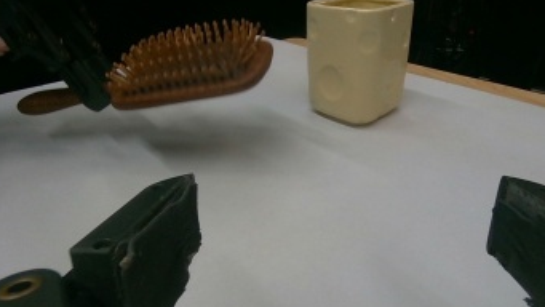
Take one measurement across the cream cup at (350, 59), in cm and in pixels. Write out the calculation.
True size ≈ 9.6 cm
Endpoints: (307, 59), (406, 59)
Size in the image = 406 − 307 = 99 px
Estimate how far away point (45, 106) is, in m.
0.310
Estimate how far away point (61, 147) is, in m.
0.335
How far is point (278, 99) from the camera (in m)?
0.415
